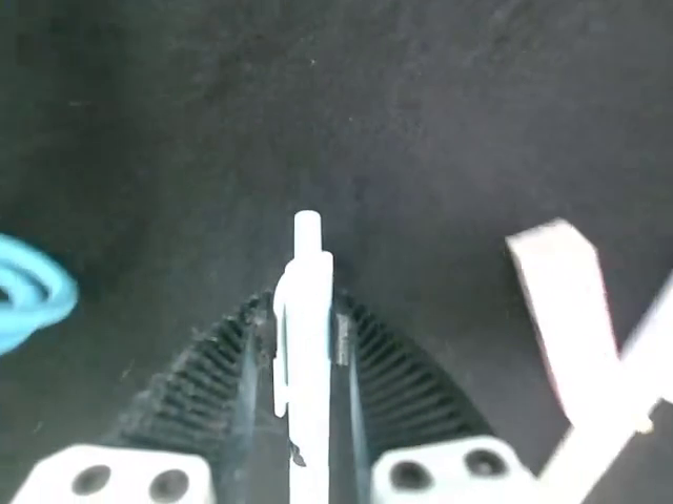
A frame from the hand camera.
Could you work out the distance between the surface at (61, 404) and the surface at (432, 273)?
About 128 mm.
need distance the surface at (653, 277) to the white pen near (304, 335)
About 99 mm.
Let me check the distance from the surface at (64, 266) to the surface at (207, 375).
About 68 mm.
Where along the depth axis is the surface at (432, 273), counting from the camera?
About 136 mm.
Estimate the camera's range to the surface at (454, 411).
About 90 mm.
